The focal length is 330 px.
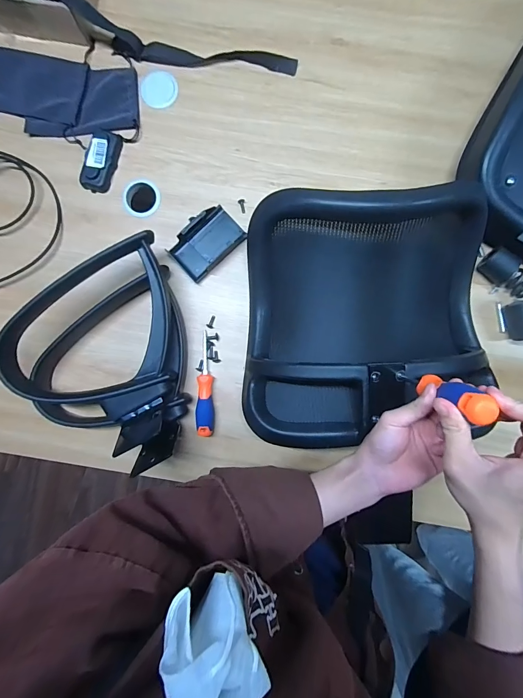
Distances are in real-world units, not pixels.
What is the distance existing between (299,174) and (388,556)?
0.914m

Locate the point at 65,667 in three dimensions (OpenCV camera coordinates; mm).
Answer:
(-100, 163, 171)

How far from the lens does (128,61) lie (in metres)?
0.619

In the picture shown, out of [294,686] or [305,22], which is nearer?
[294,686]

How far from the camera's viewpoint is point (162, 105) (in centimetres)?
61.8

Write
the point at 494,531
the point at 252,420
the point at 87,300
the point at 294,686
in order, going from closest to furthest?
1. the point at 294,686
2. the point at 494,531
3. the point at 252,420
4. the point at 87,300

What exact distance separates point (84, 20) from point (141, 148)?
0.230m

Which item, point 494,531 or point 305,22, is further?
point 305,22

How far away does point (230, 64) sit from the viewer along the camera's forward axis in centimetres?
61.7

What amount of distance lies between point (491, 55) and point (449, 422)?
2.410 ft

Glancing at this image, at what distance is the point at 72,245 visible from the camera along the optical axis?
2.029 ft

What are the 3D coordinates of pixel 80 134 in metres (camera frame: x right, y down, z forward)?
(-0.334, -0.395, 0.615)

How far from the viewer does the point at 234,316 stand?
24.06 inches

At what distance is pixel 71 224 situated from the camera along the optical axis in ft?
2.037

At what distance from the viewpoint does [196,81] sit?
24.26 inches

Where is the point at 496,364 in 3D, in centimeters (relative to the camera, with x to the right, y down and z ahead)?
(42.0, 2.7, 59.5)

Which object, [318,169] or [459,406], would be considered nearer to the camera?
[459,406]

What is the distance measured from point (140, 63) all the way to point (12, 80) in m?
0.235

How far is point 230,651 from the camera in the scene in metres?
0.195

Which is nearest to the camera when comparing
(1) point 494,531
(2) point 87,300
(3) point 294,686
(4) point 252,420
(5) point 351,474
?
(3) point 294,686

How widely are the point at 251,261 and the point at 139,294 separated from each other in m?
0.218

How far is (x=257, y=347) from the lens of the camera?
575mm

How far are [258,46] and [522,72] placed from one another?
440mm
